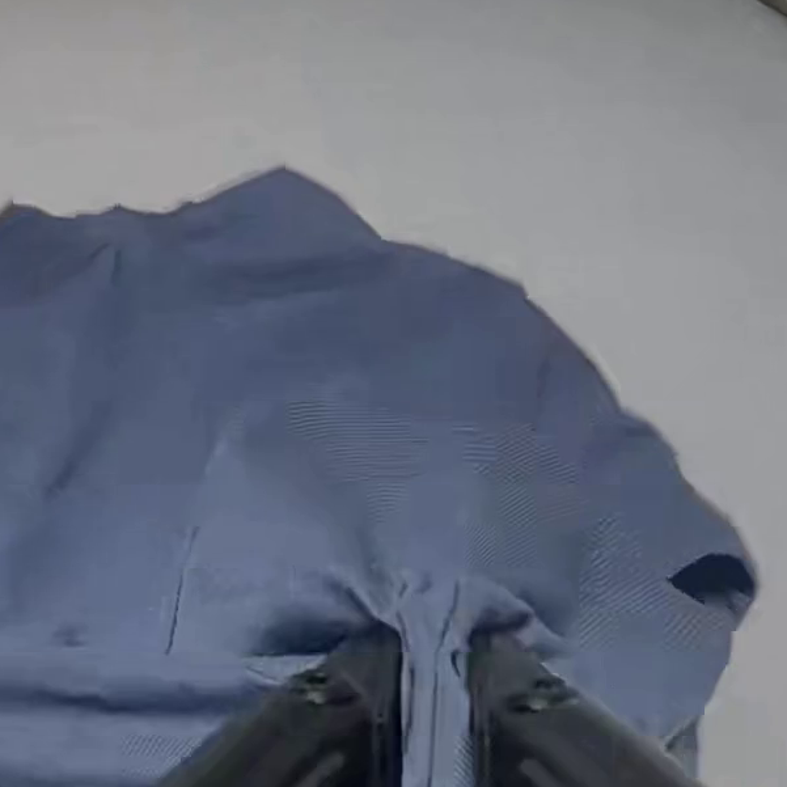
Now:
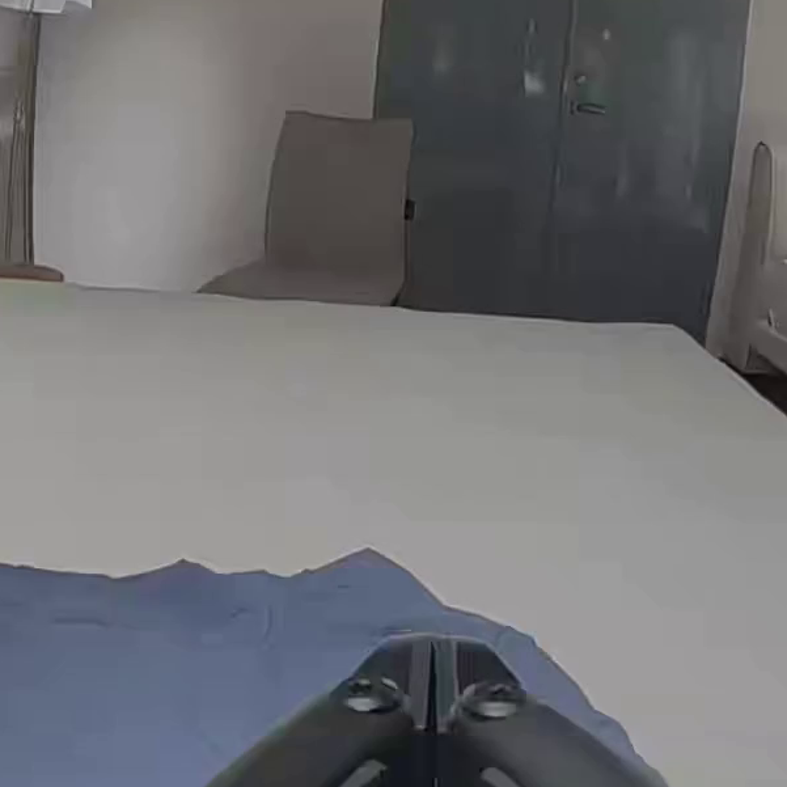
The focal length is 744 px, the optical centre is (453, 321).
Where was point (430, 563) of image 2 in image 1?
[369, 188]
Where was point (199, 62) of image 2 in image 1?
out of view
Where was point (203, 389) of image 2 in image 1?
[116, 24]
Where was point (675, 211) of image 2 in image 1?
out of view
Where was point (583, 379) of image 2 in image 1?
[590, 1]
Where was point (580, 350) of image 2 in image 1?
out of view
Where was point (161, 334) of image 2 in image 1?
out of view
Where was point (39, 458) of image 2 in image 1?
out of view
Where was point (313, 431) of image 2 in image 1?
[243, 51]
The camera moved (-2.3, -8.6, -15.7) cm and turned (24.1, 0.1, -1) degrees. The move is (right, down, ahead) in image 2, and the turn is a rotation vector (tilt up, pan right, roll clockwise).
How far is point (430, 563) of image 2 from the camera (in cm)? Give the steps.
In image 1: (369, 188)
Lens distortion: too large to triangulate
Estimated depth ~ 53.8 cm
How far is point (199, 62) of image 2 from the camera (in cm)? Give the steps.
In image 1: out of view, so can't triangulate
Estimated depth ~ 258.9 cm
